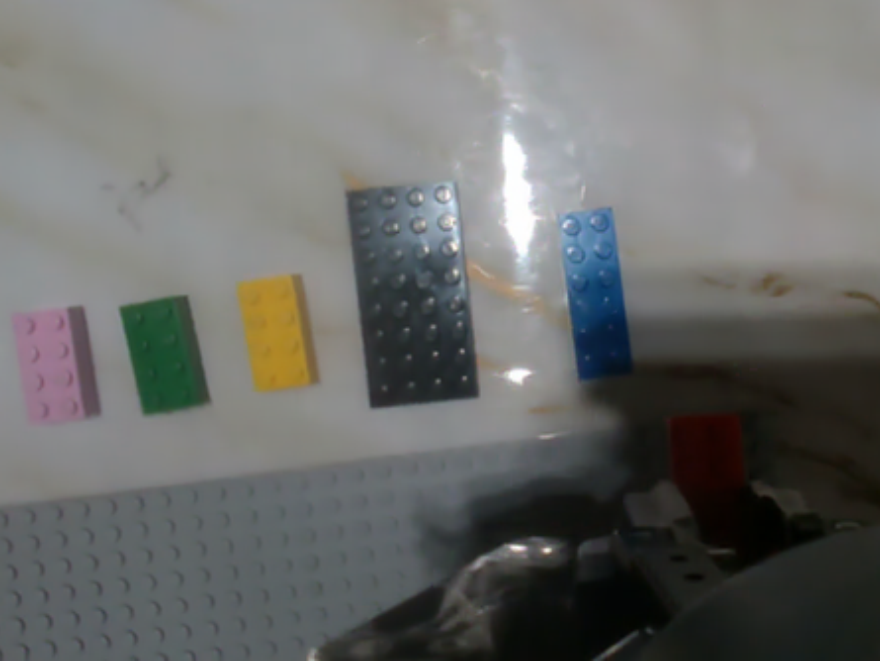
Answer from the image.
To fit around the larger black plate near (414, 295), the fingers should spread 3.2 cm.
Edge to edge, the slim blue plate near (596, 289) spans 1.6 cm.
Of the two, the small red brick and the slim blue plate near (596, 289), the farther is the slim blue plate.
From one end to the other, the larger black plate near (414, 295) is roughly 6.3 cm.
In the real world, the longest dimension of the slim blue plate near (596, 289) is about 4.8 cm.
